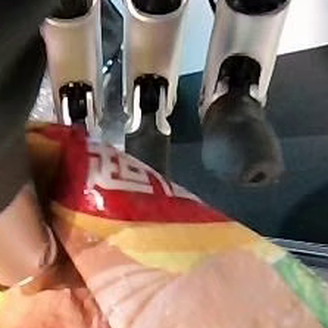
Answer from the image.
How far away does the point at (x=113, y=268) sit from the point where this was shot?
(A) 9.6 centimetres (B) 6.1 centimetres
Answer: A
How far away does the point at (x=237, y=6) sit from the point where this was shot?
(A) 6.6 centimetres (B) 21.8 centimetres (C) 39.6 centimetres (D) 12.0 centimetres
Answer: D
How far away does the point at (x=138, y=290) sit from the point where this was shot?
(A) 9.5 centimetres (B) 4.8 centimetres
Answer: A
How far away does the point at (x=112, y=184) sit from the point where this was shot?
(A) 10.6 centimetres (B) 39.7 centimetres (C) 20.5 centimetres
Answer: A
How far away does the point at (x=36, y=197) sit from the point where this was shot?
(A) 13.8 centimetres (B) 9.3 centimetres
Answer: B
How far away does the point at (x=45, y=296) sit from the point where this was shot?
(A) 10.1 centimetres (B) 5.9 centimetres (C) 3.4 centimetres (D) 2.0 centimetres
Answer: A
